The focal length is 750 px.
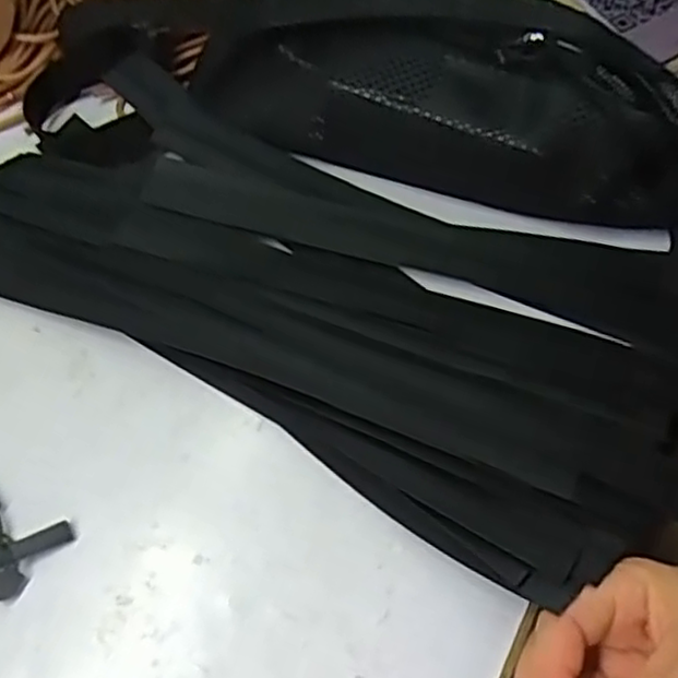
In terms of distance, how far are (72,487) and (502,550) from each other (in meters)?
0.19

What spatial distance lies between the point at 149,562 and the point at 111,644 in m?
0.04

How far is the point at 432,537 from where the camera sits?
31.7 cm

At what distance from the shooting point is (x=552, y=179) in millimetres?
389

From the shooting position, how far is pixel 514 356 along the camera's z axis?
0.37m

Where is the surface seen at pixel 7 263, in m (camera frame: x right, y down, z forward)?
(-0.169, -0.038, 0.387)

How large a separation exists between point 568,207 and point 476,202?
0.05 m

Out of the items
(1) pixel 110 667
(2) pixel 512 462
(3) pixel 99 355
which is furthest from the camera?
(3) pixel 99 355

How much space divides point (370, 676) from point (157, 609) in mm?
93

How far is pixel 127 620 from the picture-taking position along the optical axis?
31.4 cm

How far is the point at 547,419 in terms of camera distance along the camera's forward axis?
35.0cm

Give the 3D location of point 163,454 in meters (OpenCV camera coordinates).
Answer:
(-0.082, 0.054, 0.351)

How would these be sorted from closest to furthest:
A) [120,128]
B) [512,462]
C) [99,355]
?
[512,462] < [99,355] < [120,128]

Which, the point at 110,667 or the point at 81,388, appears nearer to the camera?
the point at 110,667

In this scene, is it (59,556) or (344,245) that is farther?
(344,245)

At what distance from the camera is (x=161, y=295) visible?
37.7cm

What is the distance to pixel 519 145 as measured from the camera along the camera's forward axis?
1.248 feet

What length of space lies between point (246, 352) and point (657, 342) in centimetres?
20.9

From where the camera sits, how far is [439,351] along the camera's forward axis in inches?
14.33

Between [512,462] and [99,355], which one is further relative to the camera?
[99,355]

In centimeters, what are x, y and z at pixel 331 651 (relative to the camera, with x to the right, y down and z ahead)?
(-0.3, 12.8, 30.7)

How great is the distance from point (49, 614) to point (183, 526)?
6.3cm

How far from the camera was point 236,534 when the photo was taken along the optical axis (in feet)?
1.09
